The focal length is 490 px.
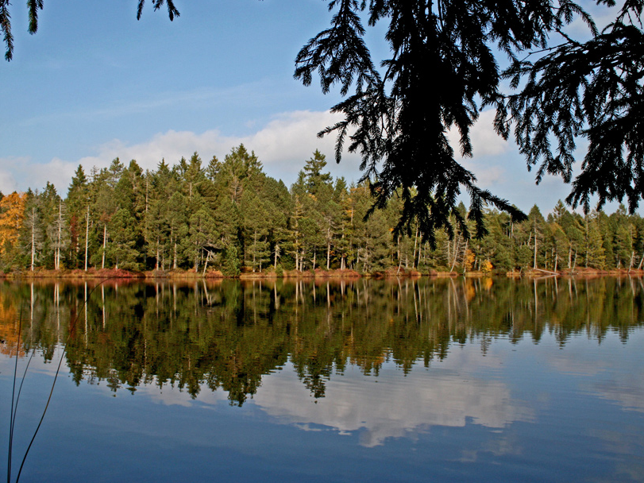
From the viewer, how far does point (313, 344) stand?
15.5 m

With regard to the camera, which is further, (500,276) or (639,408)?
(500,276)

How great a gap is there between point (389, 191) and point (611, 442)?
604 centimetres

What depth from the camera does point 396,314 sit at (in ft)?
77.3

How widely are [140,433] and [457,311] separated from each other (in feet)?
66.9

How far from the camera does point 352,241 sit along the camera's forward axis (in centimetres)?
6362

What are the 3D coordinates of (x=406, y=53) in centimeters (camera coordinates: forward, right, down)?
(356, 62, -136)

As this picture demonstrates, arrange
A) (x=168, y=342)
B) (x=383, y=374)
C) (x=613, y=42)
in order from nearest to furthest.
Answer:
(x=613, y=42), (x=383, y=374), (x=168, y=342)

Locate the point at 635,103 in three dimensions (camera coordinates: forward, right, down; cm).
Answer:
(369, 235, -103)

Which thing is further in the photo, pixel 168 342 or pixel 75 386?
pixel 168 342

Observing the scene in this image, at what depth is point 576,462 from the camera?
6526 millimetres

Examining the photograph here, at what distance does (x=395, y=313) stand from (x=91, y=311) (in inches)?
573

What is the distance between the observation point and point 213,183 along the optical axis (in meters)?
72.5

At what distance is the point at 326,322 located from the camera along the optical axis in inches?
797

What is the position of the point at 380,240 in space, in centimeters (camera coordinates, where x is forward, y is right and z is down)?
(6151, 733, -15)

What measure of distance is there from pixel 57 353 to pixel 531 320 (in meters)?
18.1

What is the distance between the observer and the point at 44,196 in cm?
7308

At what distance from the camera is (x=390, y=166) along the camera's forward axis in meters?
3.75

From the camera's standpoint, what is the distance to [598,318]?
2184 cm

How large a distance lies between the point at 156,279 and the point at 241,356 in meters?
46.4

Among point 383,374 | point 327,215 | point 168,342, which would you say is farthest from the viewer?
point 327,215

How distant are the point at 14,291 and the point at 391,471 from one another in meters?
37.3

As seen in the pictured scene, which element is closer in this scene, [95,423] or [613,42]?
[613,42]
